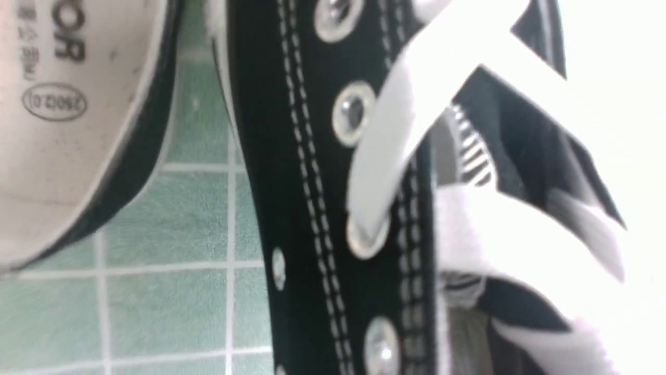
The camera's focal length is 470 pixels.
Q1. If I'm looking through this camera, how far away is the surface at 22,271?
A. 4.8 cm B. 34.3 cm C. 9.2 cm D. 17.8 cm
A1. D

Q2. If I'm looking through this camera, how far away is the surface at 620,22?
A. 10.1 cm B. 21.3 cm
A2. B

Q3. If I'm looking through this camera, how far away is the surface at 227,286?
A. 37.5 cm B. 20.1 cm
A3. B

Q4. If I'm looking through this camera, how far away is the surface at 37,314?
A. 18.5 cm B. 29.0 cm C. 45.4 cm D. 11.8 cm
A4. A

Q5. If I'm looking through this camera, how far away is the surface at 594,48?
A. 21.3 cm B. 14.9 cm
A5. A

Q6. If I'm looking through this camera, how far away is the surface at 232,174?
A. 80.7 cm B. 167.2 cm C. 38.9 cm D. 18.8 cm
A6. D

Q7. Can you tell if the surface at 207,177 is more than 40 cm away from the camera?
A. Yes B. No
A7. B

